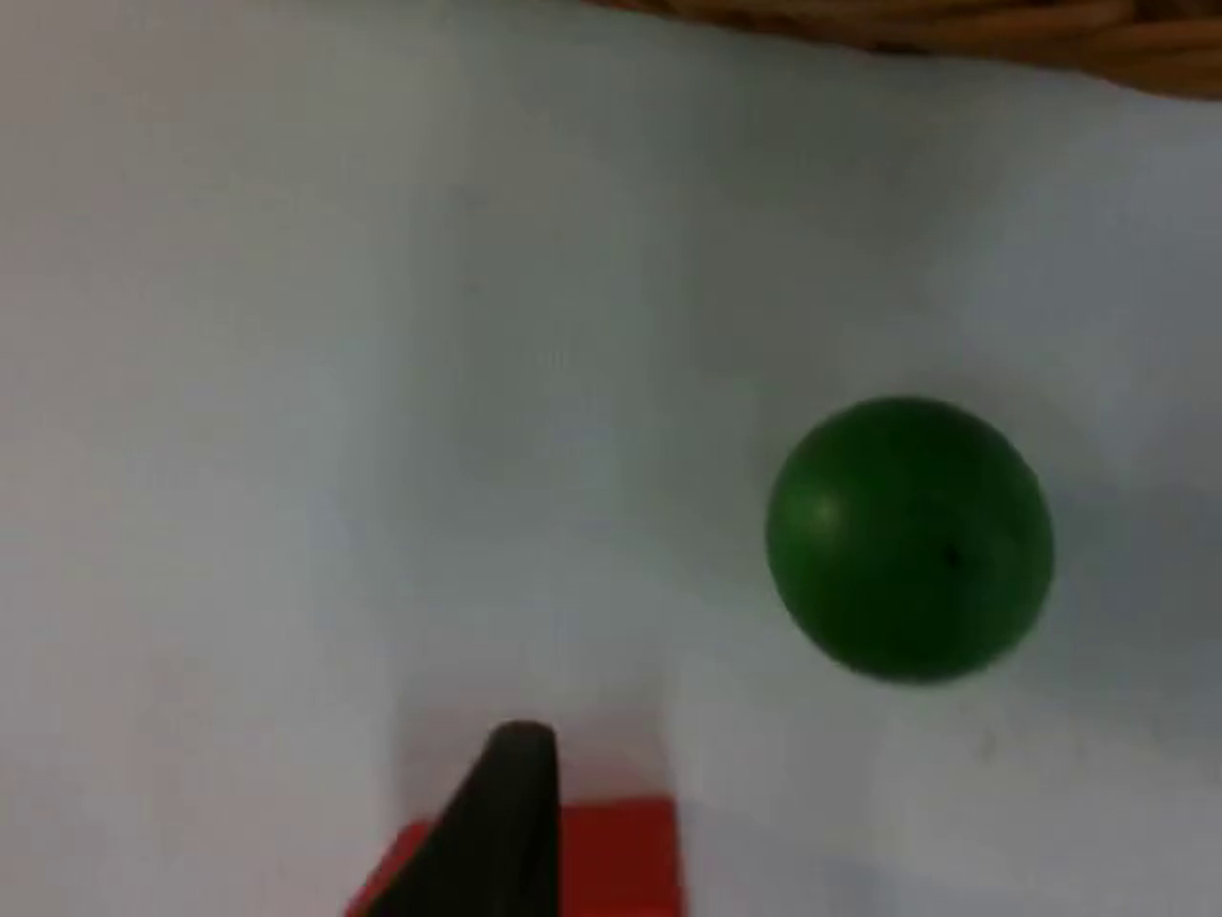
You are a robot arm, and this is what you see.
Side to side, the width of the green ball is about 43 millimeters.
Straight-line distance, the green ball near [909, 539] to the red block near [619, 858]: 71 millimeters.
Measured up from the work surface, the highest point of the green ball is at 41 millimeters.
